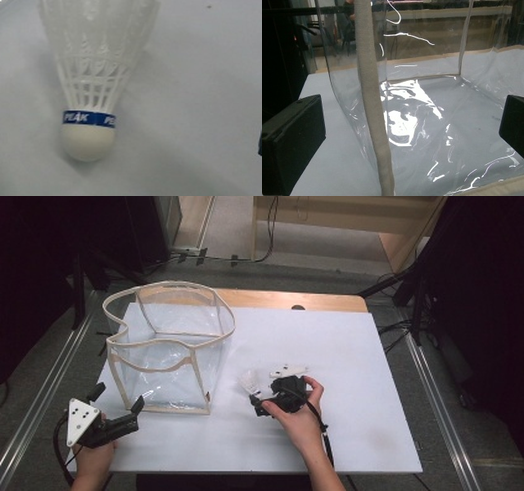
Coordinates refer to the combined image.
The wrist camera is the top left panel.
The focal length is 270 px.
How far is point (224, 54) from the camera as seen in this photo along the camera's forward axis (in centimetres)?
17.0

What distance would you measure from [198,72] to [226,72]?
1.6 cm

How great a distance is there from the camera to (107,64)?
133 millimetres

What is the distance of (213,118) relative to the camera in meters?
0.151

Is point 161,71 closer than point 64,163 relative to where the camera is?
No

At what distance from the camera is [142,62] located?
16.8 cm

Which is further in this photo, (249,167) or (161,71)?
(161,71)

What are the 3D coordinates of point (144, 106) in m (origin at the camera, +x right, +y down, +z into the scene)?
(0.007, 0.005, 0.155)

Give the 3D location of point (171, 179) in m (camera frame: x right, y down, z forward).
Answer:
(0.020, 0.040, 0.137)

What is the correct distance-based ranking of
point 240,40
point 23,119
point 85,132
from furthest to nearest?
point 240,40, point 23,119, point 85,132

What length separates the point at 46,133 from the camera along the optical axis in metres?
0.147

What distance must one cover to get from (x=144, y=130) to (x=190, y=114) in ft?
0.088

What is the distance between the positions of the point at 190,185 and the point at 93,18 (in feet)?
0.310

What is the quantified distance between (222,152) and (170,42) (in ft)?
0.240

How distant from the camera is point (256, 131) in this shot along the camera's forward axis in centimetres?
14.8

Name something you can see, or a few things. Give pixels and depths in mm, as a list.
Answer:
- shuttlecock (96, 92): 134 mm

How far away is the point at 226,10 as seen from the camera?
7.26 inches

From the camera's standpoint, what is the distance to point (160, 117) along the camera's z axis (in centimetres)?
15.2
